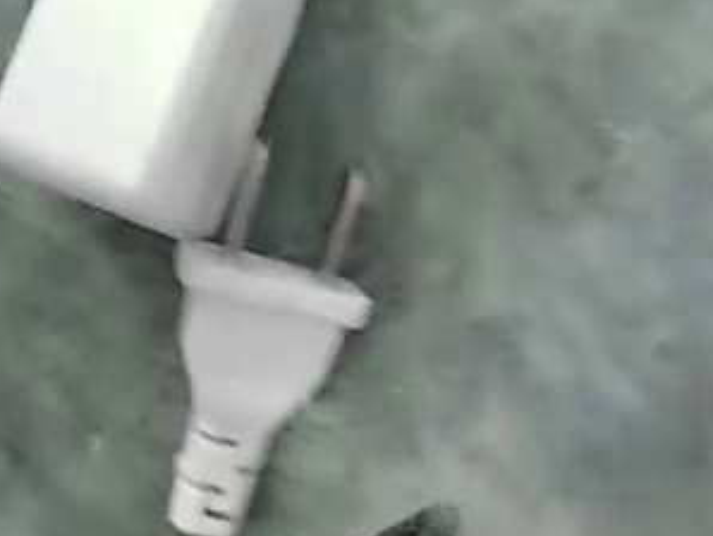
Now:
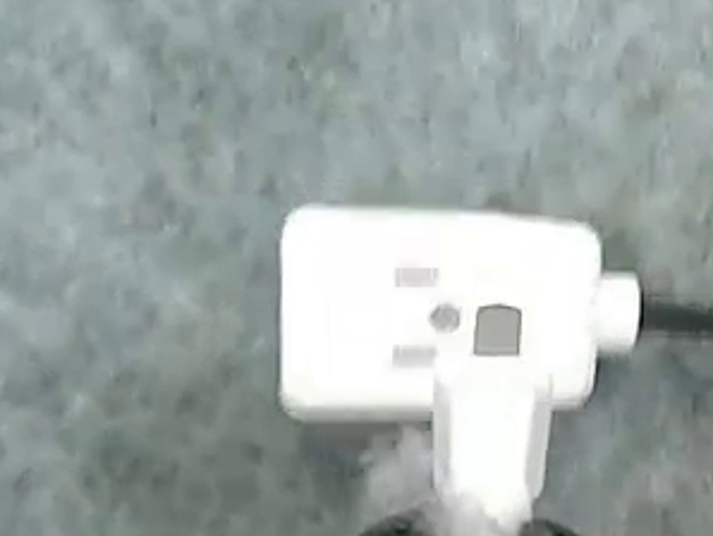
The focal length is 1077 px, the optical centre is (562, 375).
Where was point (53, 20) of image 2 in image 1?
out of view
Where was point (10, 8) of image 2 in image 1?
out of view
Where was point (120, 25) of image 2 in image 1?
out of view
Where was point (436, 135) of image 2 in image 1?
out of view
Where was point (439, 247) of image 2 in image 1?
out of view
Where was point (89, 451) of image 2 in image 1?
out of view
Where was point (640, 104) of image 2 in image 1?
out of view
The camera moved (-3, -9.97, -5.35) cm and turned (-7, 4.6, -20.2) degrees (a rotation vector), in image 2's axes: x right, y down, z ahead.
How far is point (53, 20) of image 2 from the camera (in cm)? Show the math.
Same point in image 1: out of view, so can't triangulate
Depth ≈ 17.2 cm
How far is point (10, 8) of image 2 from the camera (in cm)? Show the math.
Same point in image 1: out of view, so can't triangulate
Depth ≈ 17.1 cm
